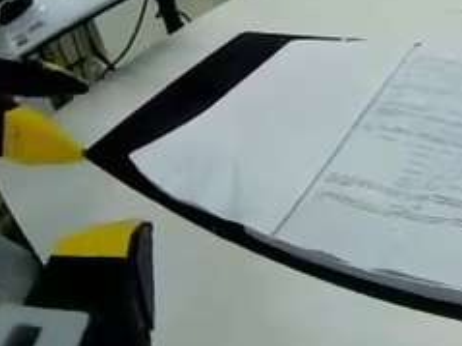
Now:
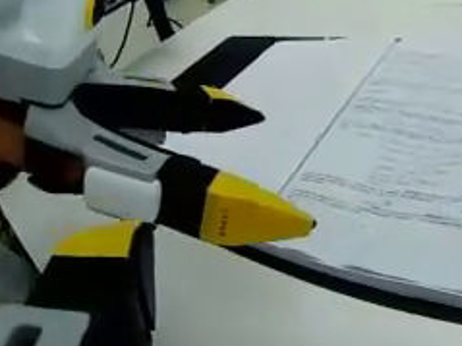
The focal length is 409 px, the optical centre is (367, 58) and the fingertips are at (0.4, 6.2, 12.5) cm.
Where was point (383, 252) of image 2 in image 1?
[414, 255]
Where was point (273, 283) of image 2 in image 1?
[294, 283]
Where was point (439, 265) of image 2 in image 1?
out of view
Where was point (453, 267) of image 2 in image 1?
out of view
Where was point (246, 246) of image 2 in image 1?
[268, 246]
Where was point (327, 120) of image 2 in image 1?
[350, 122]
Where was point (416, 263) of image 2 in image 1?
[448, 267]
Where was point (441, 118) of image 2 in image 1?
out of view
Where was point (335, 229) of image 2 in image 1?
[364, 231]
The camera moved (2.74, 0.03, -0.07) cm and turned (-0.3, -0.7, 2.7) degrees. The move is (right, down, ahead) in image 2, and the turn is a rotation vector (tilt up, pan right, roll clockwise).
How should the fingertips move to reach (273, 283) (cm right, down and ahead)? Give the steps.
Same point in image 1: (294, 283)
Lens distortion: too large to triangulate
Estimated depth ≈ 23.3 cm
Right of the camera ≈ -6.1 cm
Down from the camera ≈ 14.6 cm
From the fingertips = (right, down, depth) - fingertips = (-6.1, 14.6, 23.3) - (0.4, 6.2, 12.5) = (-6.5, 8.4, 10.8) cm
Would closing now pinch that exact spot? no
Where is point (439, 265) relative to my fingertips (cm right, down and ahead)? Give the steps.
Same point in image 1: out of view, so can't triangulate
Estimated depth ≈ 21.4 cm
Right of the camera ≈ 4.2 cm
Down from the camera ≈ 12.1 cm
From the fingertips = (right, down, depth) - fingertips = (4.2, 12.1, 21.4) - (0.4, 6.2, 12.5) = (3.8, 5.9, 8.9) cm
Would closing now pinch that exact spot? no
